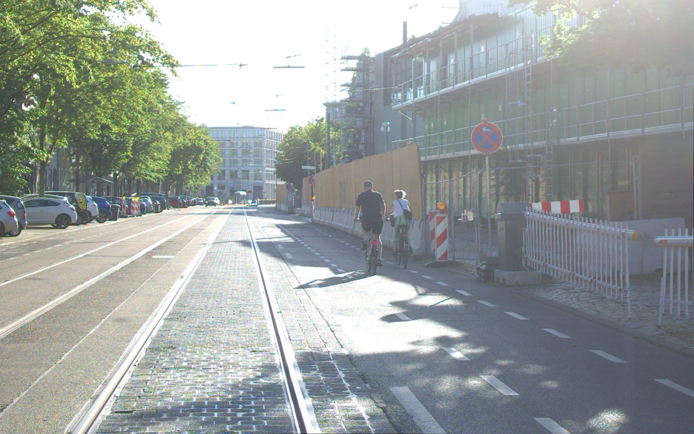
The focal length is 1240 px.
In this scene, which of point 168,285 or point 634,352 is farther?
point 168,285

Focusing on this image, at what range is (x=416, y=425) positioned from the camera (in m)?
8.44

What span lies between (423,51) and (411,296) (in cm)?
4194

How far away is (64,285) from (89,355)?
28.7 feet

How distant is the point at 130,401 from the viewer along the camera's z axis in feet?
30.4

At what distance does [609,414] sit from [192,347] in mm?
4862

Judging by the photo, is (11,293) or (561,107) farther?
(561,107)

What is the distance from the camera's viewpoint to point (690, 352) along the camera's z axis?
1281 cm

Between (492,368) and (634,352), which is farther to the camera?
(634,352)

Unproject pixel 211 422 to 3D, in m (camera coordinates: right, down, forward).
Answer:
(-0.90, 1.41, 8.38)

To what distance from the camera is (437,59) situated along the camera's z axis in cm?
5792

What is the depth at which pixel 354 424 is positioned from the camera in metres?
8.52

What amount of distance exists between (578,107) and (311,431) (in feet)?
118

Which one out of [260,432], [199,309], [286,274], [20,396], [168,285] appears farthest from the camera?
[286,274]

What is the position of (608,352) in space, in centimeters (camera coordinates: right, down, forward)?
(271, 143, 1275)

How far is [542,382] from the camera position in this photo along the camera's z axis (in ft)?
34.6

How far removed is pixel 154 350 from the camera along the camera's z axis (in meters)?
12.3

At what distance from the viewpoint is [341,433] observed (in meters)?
8.20

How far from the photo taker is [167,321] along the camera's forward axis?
1549 cm

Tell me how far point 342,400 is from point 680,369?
12.5ft

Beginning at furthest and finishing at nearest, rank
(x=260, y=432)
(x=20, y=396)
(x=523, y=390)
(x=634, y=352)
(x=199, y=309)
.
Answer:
(x=199, y=309) > (x=634, y=352) > (x=523, y=390) > (x=20, y=396) > (x=260, y=432)

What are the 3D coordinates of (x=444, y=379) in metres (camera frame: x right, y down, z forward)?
(0.85, 1.41, 10.53)

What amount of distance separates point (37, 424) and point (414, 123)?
60.7 meters
